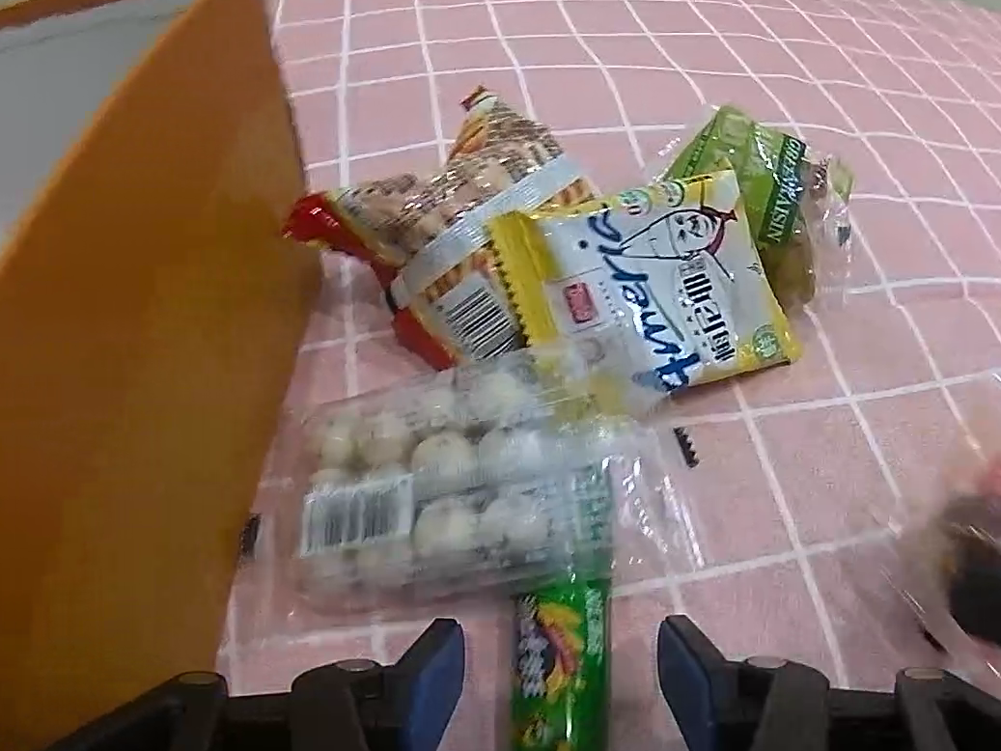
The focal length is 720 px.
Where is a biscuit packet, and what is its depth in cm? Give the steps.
Pixel: (660, 260)
Endpoints: (621, 193), (669, 391)
Apparent size = √((669 - 621)² + (391 - 193)²) = 204 px
Physical size ≈ 5.6 cm
Distance from the camera = focal length · physical size / apparent size = 720 · 5.6 / 204 = 19.8 cm
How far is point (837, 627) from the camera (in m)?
0.18
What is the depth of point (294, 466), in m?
0.19
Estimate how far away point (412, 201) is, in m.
0.18
